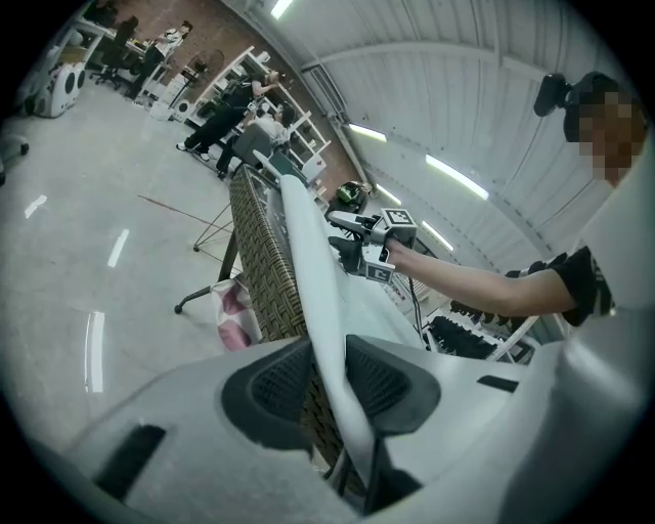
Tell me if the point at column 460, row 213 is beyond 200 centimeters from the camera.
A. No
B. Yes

B.

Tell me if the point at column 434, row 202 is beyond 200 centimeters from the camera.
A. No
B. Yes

B.

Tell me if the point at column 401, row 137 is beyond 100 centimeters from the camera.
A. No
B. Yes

B.

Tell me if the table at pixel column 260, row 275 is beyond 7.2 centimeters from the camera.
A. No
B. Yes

B.

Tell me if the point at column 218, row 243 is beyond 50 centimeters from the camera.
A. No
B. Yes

B.

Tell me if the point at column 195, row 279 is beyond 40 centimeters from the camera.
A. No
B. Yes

B.

